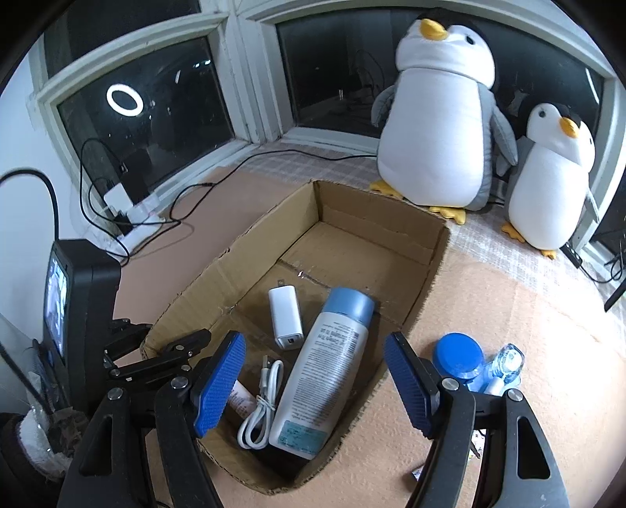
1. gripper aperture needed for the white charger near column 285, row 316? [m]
About 0.023 m
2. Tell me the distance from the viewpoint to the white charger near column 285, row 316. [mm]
About 191 mm
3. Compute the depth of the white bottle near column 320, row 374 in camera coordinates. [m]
About 0.161 m
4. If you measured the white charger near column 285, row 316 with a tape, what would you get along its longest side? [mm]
About 55 mm
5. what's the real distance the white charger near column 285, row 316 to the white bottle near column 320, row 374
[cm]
About 5.6 cm
